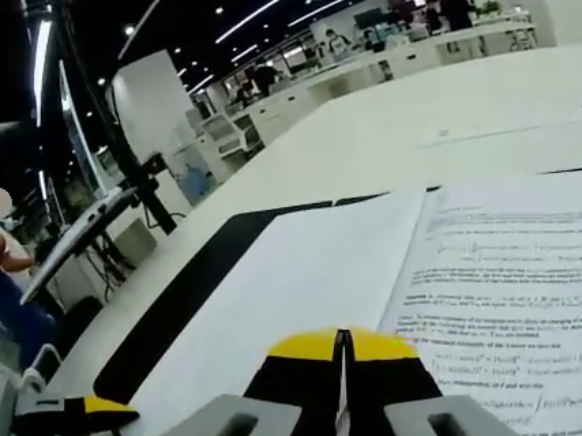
Looking at this photo, what's the depth of the point at (440, 205)? In centimeters, please.
Answer:
19.2 centimetres.
Compare the depth of the point at (509, 192) and the point at (184, 101). Which is farther?
Answer:
The point at (184, 101).
Depth check: is the point at (109, 194) in front of the point at (271, 32) from the camera's point of view? Answer yes or no.
Answer:
Yes.
In this image, is the point at (447, 109) over 30 centimetres away from the camera? Answer yes or no.
Answer:
Yes.
Tell me how far it is between the point at (109, 194) and the point at (509, 192). In centimeters, please.
Answer:
50.5 centimetres.
How far is the point at (554, 86) from where the picture was taken? In centimeters, please.
Answer:
26.9 centimetres.
How far would I have to move to get from the point at (271, 32) to the point at (554, 86) in a straight line? In centimeters, please.
Answer:
623.7 centimetres.
